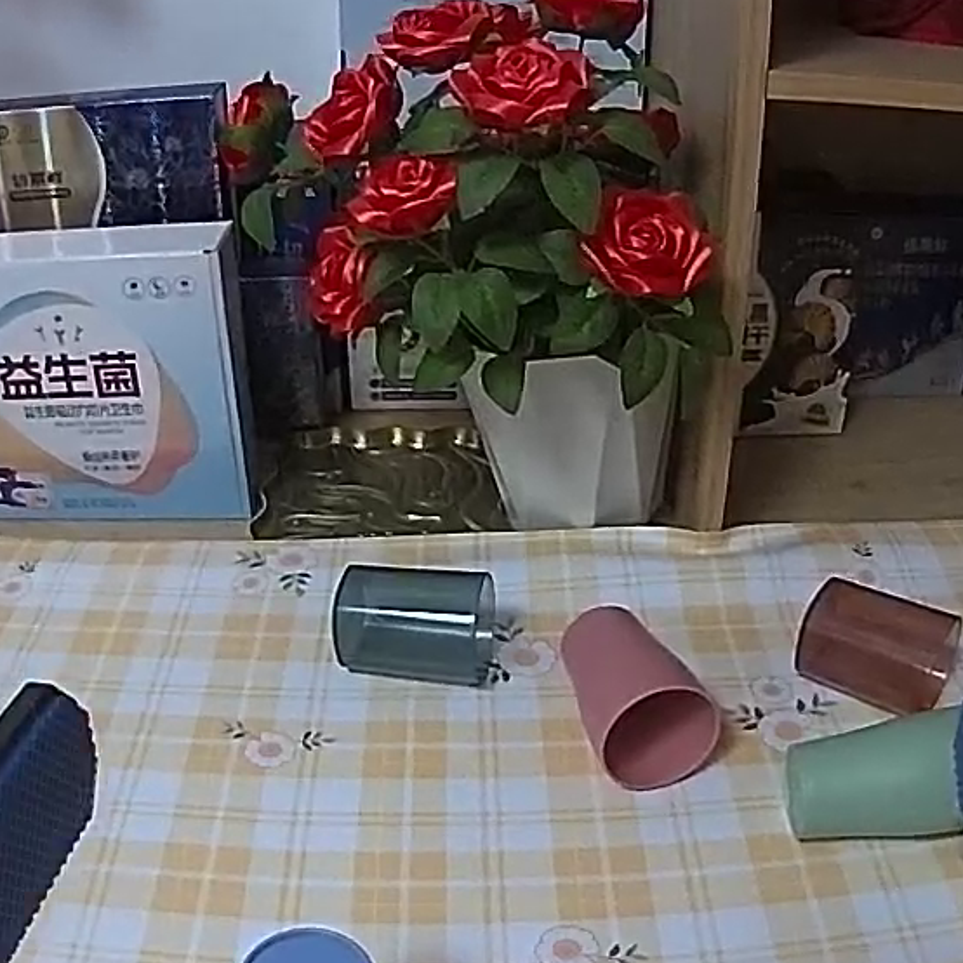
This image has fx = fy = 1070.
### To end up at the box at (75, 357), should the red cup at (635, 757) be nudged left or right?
left

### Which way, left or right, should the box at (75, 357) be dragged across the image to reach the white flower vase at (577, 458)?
right

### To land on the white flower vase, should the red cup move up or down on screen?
up

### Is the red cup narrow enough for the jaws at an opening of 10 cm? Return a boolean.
True

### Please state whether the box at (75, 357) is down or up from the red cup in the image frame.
up

